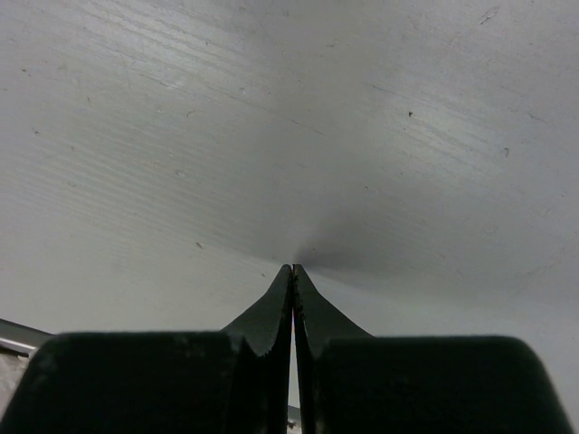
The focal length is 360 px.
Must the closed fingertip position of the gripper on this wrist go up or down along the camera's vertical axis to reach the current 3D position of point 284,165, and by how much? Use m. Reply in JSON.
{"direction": "up", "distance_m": 0.039}

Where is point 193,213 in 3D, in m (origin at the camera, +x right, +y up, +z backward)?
(-0.043, 0.004, -0.147)

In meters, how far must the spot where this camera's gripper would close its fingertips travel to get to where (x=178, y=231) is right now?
0.052

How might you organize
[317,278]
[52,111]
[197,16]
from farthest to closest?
[317,278] → [52,111] → [197,16]

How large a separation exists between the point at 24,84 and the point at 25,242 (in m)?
0.084

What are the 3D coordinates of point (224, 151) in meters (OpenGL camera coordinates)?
(-0.026, 0.026, -0.128)

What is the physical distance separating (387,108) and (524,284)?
0.097 meters

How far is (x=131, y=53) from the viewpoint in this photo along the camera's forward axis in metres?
0.111

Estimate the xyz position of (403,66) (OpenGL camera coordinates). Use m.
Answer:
(0.031, 0.046, -0.104)

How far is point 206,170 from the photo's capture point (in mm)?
134

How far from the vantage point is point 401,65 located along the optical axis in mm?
104

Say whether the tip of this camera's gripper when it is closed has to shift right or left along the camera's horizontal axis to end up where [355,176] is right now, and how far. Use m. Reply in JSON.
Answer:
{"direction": "right", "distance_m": 0.022}

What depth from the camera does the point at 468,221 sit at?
5.20 inches

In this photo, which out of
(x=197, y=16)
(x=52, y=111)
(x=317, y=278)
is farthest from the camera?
(x=317, y=278)

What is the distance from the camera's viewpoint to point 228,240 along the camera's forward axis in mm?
153

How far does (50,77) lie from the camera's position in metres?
0.119

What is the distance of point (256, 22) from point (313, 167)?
0.049 m

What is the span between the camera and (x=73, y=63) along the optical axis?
115 millimetres

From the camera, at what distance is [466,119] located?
110 millimetres

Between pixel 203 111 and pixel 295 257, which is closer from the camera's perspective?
pixel 203 111

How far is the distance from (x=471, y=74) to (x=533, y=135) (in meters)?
0.029

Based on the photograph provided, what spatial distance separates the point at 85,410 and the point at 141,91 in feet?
0.367

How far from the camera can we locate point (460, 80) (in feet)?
0.340

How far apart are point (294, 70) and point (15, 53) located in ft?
0.304

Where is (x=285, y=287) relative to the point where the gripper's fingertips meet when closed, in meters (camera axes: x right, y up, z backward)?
(-0.002, -0.003, 0.032)
